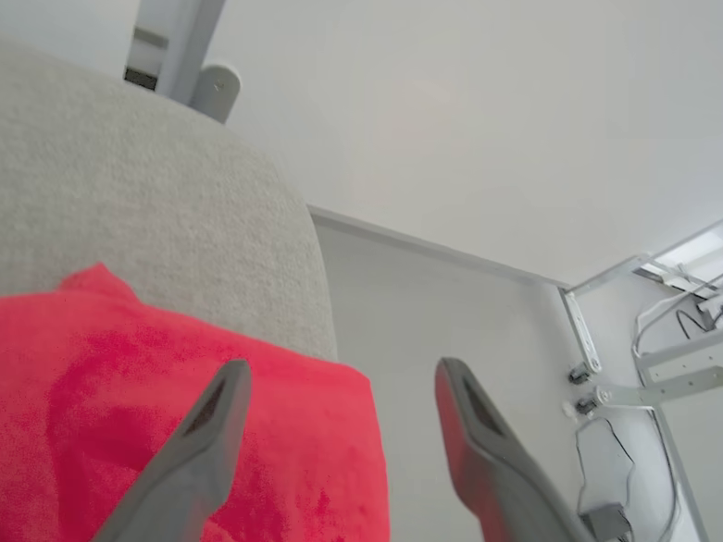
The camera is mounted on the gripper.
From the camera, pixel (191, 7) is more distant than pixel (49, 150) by 176 mm.
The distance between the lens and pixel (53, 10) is 370 mm.
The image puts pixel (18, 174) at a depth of 244 mm.
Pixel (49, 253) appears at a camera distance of 234 mm.
